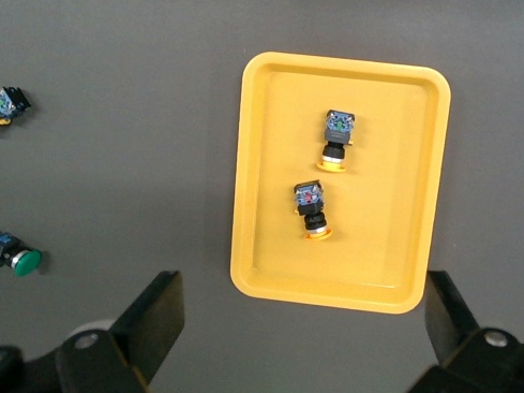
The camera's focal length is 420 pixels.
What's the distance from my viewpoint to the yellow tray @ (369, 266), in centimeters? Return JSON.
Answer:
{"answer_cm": 58.6}
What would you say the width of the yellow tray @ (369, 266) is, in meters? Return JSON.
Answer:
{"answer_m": 0.262}
